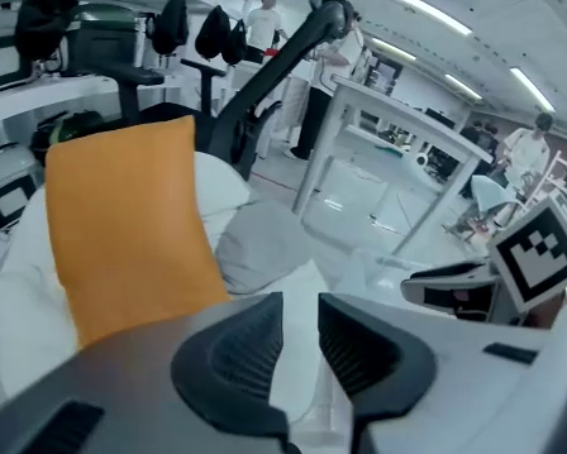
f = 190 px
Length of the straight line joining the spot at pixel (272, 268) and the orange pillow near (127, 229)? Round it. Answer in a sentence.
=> They're about 0.36 meters apart.
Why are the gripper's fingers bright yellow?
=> They are black, not yellow.
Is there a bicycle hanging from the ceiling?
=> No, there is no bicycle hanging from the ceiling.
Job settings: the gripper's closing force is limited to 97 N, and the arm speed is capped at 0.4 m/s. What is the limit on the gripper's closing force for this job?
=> The gripper's closing force is limited to 97 N.
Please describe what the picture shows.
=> The picture shows a gripper's dark fingers in front of an orange cushion and pale fabric items, with a white table, a black chair and several people in a bright workspace behind them.
